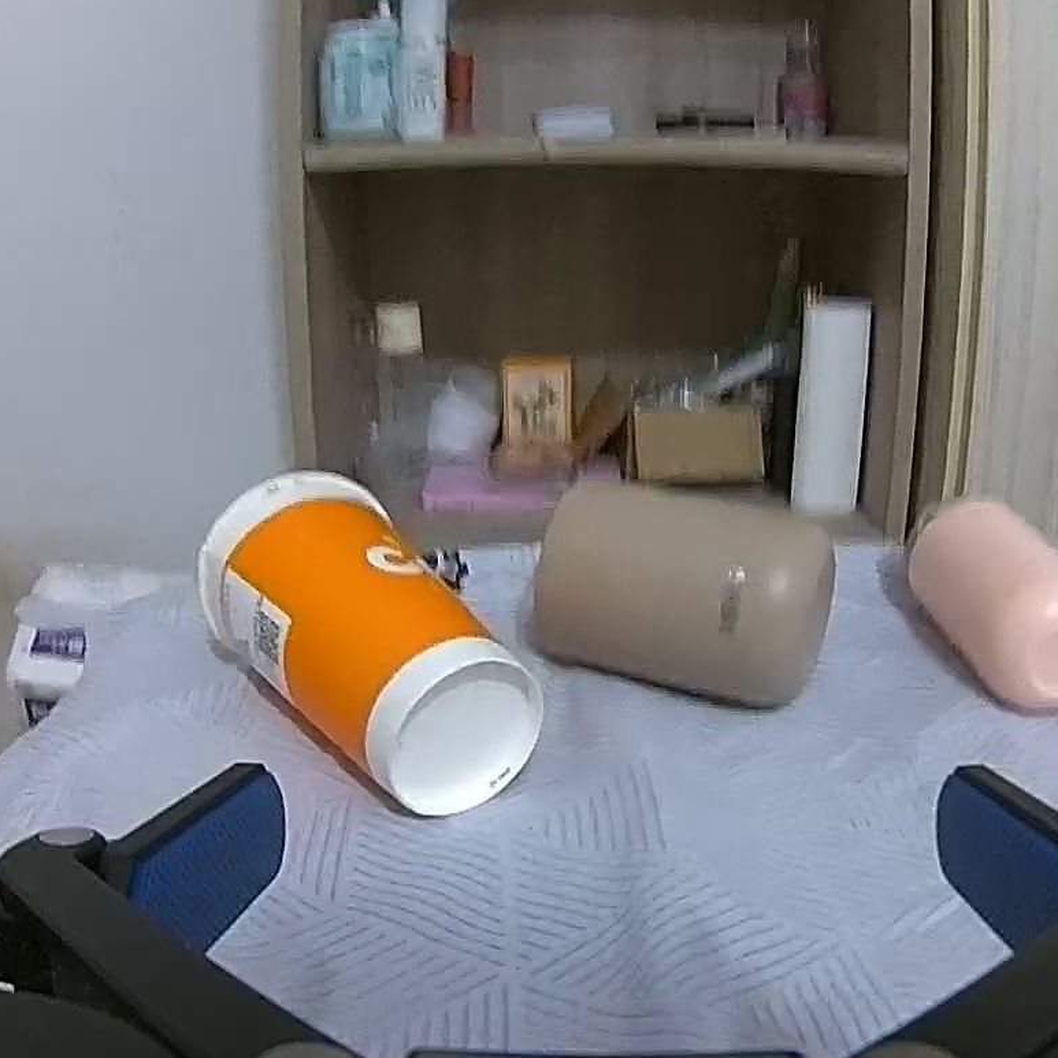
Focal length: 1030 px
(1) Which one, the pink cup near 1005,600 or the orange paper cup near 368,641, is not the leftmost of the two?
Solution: The pink cup.
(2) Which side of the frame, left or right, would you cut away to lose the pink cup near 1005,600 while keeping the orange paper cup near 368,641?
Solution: Right.
